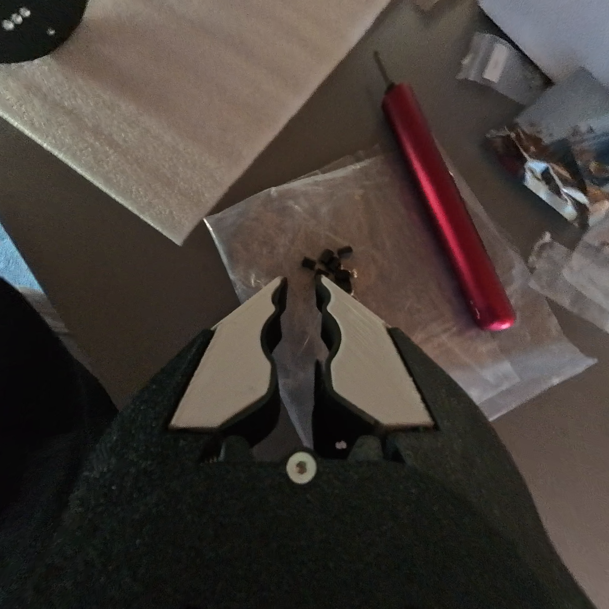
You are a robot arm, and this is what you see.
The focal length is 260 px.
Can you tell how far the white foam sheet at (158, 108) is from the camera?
approx. 0.172 metres
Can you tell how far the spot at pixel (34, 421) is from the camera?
approx. 0.185 metres
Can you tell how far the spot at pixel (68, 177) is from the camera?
approx. 0.164 metres
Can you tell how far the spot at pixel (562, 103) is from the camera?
approx. 0.165 metres
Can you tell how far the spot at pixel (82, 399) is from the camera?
approx. 0.218 metres
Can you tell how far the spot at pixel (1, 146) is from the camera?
approx. 0.166 metres
